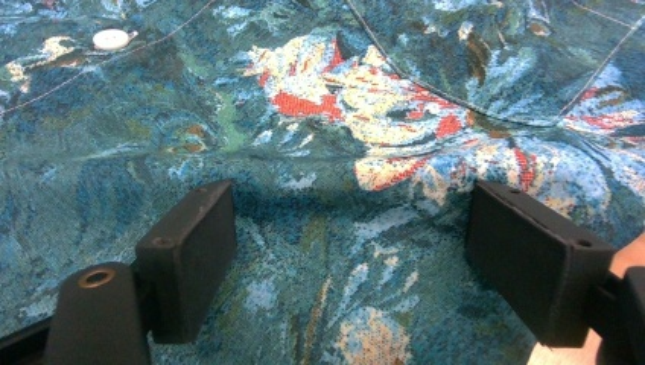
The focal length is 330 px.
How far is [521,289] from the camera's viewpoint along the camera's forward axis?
0.072 meters

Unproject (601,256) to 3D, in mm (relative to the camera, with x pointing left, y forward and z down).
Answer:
(-52, 60, 14)

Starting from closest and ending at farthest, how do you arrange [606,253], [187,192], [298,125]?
[606,253] → [187,192] → [298,125]

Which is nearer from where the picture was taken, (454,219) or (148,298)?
(148,298)

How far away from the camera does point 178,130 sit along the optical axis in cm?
12.2

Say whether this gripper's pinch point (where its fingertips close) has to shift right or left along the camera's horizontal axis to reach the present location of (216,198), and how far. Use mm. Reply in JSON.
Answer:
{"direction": "left", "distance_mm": 34}

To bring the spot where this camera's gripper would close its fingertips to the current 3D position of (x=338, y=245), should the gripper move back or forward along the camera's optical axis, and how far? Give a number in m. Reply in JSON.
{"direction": "back", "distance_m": 0.024}

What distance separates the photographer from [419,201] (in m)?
0.088

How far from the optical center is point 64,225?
9.0 cm

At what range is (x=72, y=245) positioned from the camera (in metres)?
0.089

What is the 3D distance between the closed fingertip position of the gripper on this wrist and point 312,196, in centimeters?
2.7

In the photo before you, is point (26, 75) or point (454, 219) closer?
point (454, 219)

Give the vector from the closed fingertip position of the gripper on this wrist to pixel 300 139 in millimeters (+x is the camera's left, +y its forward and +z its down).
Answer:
(17, 9, -22)

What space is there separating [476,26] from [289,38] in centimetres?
8.1

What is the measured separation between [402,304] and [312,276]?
2.4cm

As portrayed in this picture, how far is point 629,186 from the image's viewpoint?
85mm

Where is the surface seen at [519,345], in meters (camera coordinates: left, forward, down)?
(-0.048, 0.080, 0.040)

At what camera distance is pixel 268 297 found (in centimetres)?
8.3

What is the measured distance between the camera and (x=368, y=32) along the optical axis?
0.463 ft

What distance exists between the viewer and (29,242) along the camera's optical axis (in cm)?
8.8

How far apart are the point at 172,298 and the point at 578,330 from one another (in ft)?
0.259

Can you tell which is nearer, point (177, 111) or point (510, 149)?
point (510, 149)

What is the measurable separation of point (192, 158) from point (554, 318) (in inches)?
3.68

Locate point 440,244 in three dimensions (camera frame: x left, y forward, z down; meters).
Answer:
(-0.032, 0.089, 0.017)

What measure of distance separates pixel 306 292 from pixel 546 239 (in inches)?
2.15

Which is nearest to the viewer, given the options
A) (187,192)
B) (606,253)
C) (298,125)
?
(606,253)

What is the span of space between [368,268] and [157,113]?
0.319 ft
